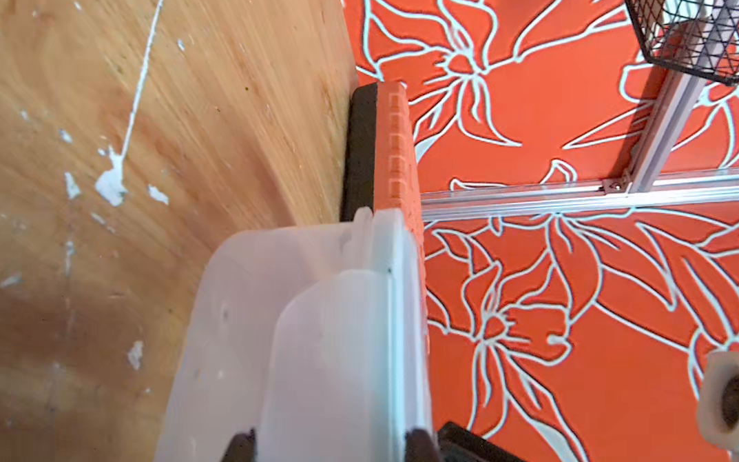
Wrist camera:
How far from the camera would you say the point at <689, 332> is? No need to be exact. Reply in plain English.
It's 67 cm away.
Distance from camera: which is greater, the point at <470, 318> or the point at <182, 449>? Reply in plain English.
The point at <470, 318>.
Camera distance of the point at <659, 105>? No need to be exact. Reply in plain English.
Roughly 63 cm from the viewpoint.
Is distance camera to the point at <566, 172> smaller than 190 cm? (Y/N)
Y
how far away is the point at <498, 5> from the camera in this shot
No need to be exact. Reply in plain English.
Roughly 52 cm.
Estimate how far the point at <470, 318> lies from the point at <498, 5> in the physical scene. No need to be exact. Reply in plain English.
Just about 42 cm.
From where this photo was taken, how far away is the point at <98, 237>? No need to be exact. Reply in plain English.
It's 11 cm away.
